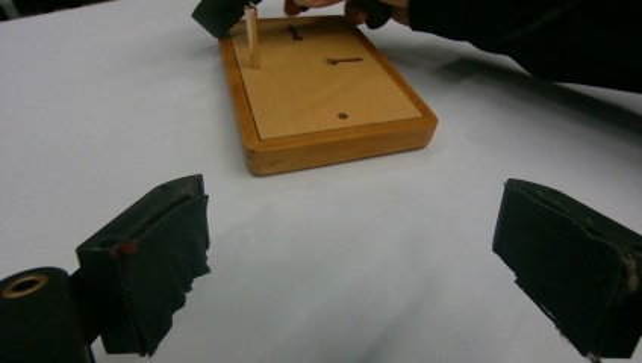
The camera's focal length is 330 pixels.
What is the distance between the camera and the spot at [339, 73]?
23.0 cm
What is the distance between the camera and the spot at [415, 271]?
15.1 cm
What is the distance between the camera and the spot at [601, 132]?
24.0 cm
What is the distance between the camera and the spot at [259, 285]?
14.1 cm
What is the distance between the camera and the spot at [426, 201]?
18.1 cm
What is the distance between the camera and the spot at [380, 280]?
14.7 cm
